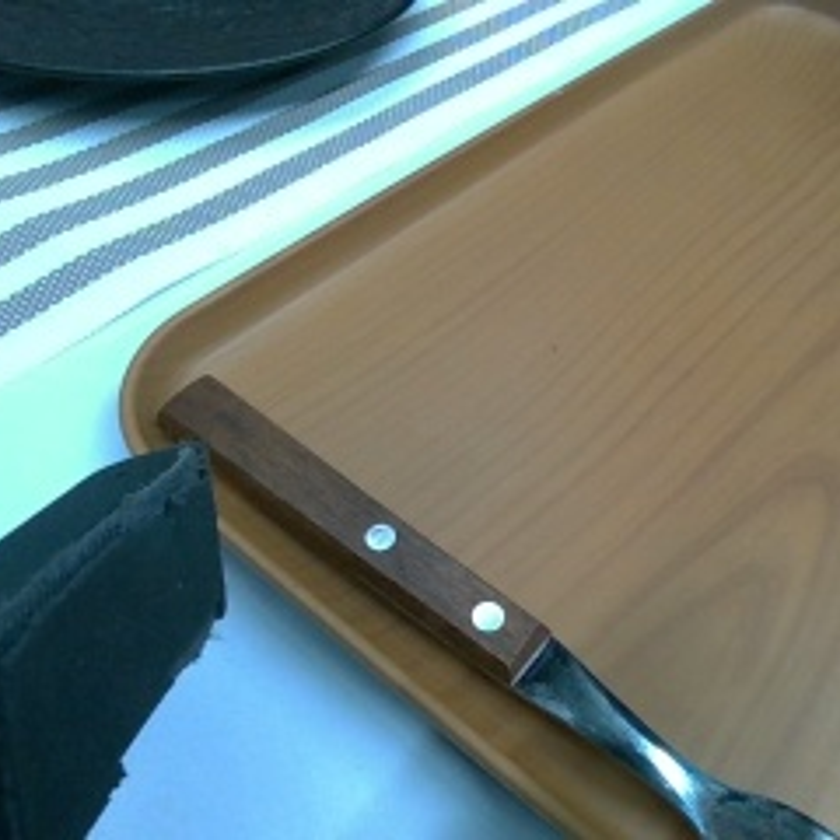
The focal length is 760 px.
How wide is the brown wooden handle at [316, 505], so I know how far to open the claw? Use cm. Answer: I'd put it at 1.5 centimetres.
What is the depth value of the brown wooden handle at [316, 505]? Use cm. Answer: About 15.7 centimetres from the camera.
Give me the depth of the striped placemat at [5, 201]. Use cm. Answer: Depth: 21.9 centimetres.
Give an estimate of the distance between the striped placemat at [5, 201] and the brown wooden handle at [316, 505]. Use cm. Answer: Looks like 14.9 centimetres.
